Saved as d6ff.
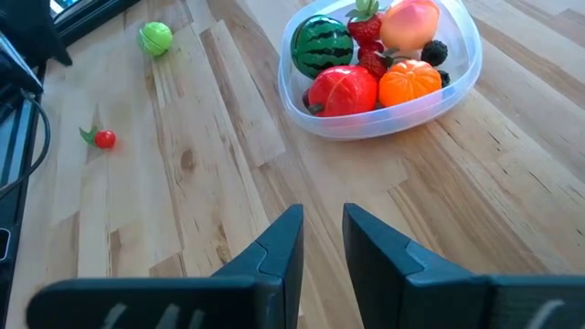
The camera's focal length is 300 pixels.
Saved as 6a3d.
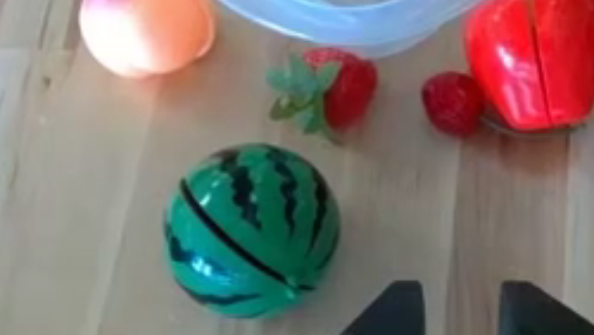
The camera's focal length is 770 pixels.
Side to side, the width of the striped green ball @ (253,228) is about 0.06 metres.
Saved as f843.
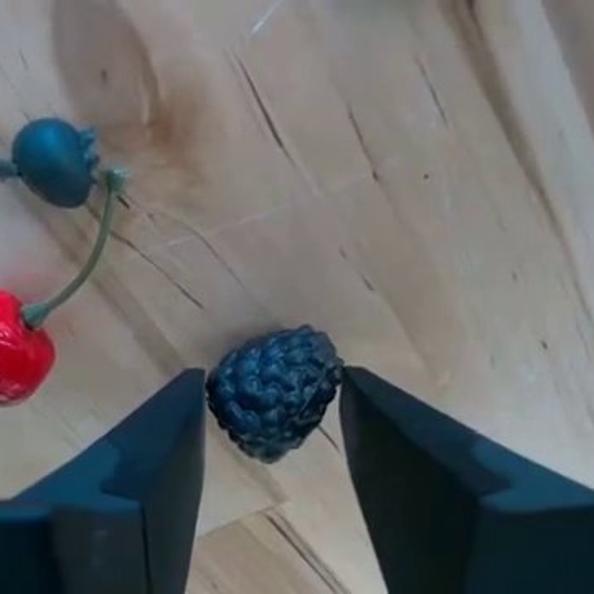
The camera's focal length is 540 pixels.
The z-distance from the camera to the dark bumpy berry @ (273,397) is 0.10 metres.
